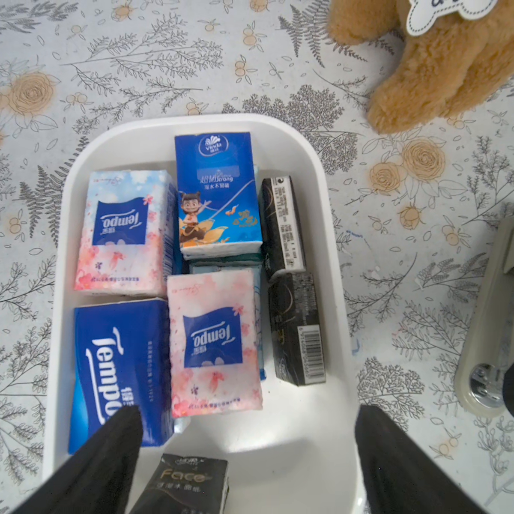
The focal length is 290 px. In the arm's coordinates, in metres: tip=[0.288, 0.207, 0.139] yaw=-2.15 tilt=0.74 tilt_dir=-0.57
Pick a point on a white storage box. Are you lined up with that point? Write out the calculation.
White storage box: at (288, 446)
Spot straight below the gripper: (251, 390)
Offset right in the image ~ 0.026 m
Offset up in the image ~ -0.044 m
Image right, in the arm's axes = (cos(yaw), sin(yaw)) = (cos(-2.15), sin(-2.15)) = (-0.547, -0.837)
Image up, in the arm's axes = (-sin(yaw), cos(yaw)) = (0.837, -0.547)
Move = offset right * image right + offset up * image up = 0.026 * (-0.547, -0.837) + (-0.044) * (0.837, -0.547) = (-0.051, 0.002) m
Target = tip + move = (0.288, 0.207) + (-0.051, 0.002) = (0.237, 0.209) m
Length of the move = sqrt((-0.051)**2 + 0.002**2) = 0.051 m
Lined up (within 0.02 m)? 0.051 >= 0.02, so no
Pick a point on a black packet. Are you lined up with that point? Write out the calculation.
Black packet: at (294, 307)
Spot straight below the gripper: (251, 390)
Offset right in the image ~ 0.026 m
Offset up in the image ~ 0.044 m
Image right, in the arm's axes = (cos(yaw), sin(yaw)) = (cos(-2.15), sin(-2.15)) = (-0.547, -0.837)
Image up, in the arm's axes = (-sin(yaw), cos(yaw)) = (0.837, -0.547)
Move = offset right * image right + offset up * image up = 0.026 * (-0.547, -0.837) + 0.044 * (0.837, -0.547) = (0.023, -0.046) m
Target = tip + move = (0.288, 0.207) + (0.023, -0.046) = (0.311, 0.161) m
Length of the move = sqrt(0.023**2 + (-0.046)**2) = 0.051 m
Lined up (within 0.02 m)? 0.051 >= 0.02, so no
